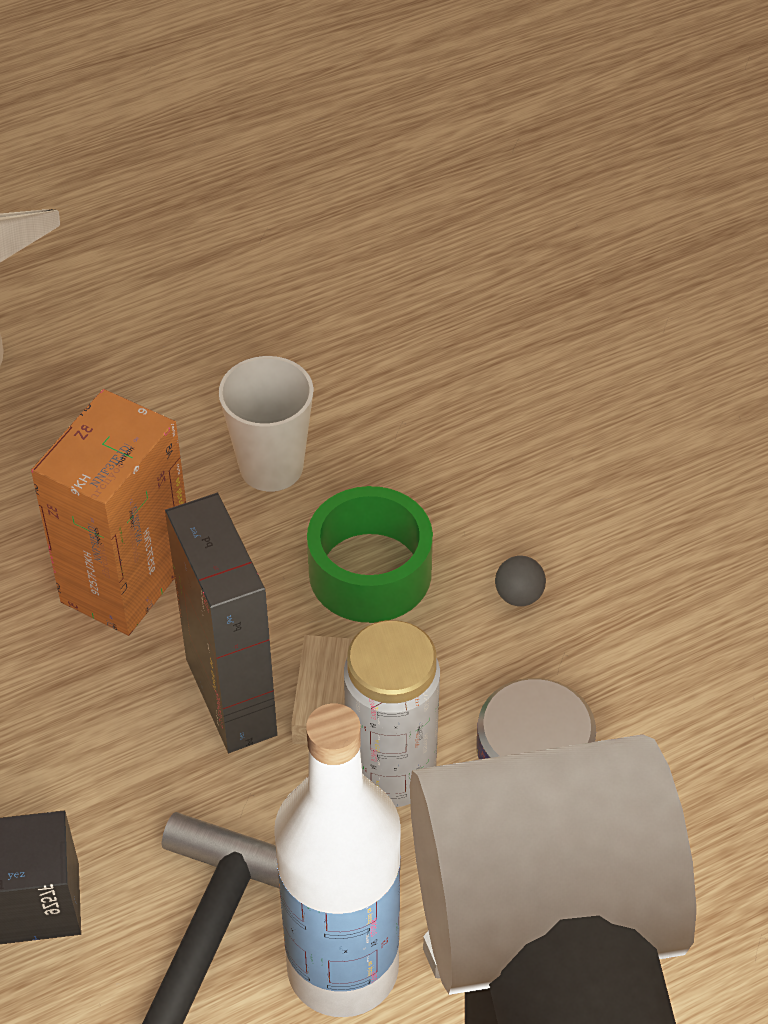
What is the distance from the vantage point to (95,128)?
1846 mm

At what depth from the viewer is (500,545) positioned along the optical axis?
1535mm

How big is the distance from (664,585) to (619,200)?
438 millimetres

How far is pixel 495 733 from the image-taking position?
138.6cm

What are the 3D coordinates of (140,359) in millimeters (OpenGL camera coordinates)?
(-208, 130, -1660)

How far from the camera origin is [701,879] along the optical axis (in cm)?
135.3

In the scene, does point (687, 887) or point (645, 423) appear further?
point (645, 423)

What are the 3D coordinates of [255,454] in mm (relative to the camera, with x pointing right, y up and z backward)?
(-101, 45, -1526)

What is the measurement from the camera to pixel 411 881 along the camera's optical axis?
1.353 metres

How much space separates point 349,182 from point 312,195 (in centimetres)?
3.8

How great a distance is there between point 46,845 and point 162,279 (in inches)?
23.97

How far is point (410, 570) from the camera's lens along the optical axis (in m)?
1.460

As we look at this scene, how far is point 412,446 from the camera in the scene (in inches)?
62.96

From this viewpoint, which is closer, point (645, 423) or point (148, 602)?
point (148, 602)

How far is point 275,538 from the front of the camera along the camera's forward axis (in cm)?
154.0

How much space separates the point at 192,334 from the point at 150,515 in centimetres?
29.5

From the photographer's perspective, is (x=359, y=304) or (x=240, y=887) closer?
(x=240, y=887)
